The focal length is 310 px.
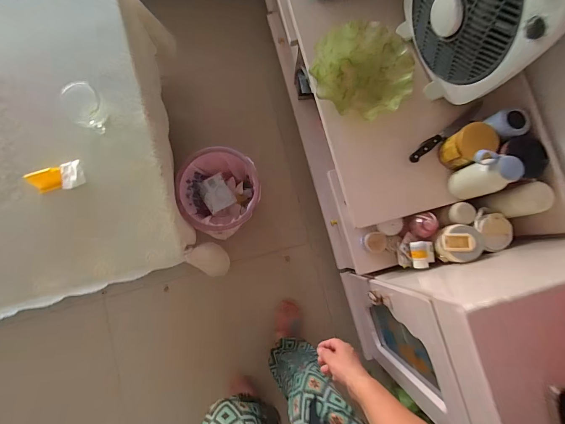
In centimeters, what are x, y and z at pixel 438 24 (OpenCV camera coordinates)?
(30.5, -36.6, 59.6)

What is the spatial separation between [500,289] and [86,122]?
0.98 meters

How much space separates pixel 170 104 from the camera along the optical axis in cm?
116.4

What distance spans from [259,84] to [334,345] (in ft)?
3.32

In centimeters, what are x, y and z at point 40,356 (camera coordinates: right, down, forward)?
(-110.7, 66.0, 140.1)

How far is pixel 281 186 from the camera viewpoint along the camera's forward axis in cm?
130.1

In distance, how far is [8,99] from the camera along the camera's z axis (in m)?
0.75

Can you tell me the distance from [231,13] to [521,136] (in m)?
1.02

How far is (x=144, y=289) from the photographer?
1137 mm

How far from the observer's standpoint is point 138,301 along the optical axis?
1.14m

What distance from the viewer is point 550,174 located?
61.2cm

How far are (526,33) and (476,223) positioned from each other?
1.256ft

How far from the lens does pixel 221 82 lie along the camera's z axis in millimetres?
1197

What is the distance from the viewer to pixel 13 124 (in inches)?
29.05

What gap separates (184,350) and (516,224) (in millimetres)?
1167

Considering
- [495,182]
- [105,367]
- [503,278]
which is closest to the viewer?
[495,182]

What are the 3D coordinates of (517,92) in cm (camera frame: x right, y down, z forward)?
(49.0, -24.9, 63.8)

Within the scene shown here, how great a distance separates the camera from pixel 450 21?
570mm

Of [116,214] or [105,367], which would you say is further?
[105,367]

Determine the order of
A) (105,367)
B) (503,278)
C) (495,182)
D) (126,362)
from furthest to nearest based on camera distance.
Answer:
(105,367), (126,362), (503,278), (495,182)

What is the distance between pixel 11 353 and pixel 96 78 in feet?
4.22
